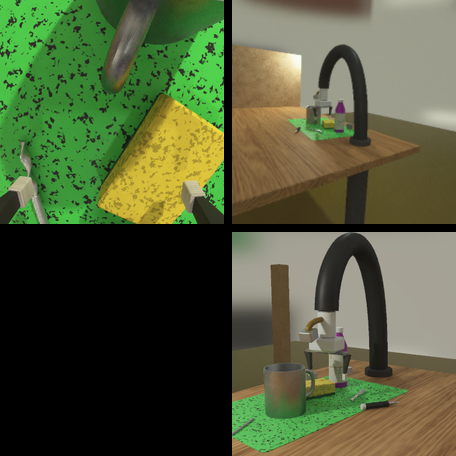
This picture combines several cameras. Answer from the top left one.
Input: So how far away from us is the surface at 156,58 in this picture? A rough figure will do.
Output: 15 cm
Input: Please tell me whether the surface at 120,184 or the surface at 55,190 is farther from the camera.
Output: The surface at 55,190
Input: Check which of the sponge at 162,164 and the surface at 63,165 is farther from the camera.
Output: The surface at 63,165
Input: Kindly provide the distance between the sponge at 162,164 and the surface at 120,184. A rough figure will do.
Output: 3 cm
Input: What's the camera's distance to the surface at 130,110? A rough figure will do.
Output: 15 cm
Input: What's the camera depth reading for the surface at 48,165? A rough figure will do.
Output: 17 cm
